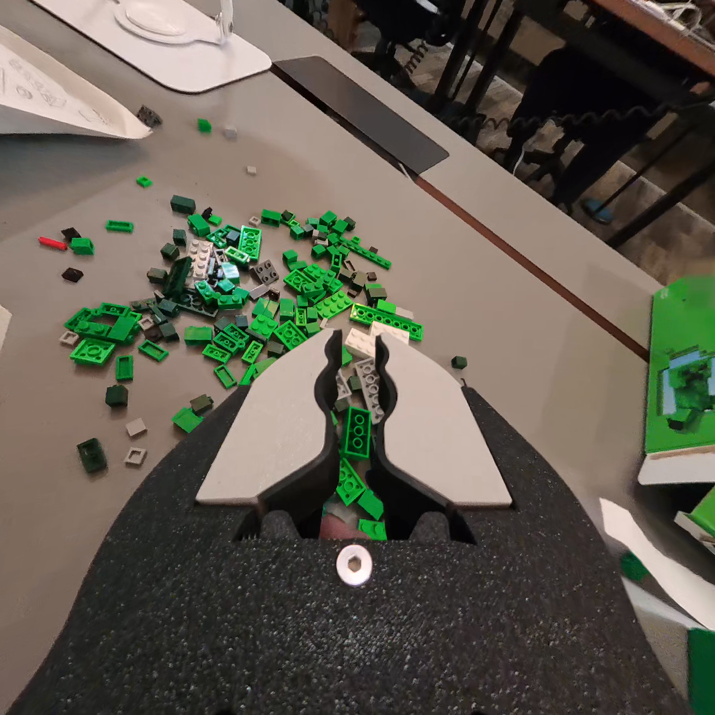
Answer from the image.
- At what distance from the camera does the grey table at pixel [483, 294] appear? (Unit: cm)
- about 31.1 centimeters
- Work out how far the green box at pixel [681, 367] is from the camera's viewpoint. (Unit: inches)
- about 11.4 inches
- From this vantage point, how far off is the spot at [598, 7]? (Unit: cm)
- about 100.7 centimeters
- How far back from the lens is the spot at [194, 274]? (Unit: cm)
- about 22.1 centimeters
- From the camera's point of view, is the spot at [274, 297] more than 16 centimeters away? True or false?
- true
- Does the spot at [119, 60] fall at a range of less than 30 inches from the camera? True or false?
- true
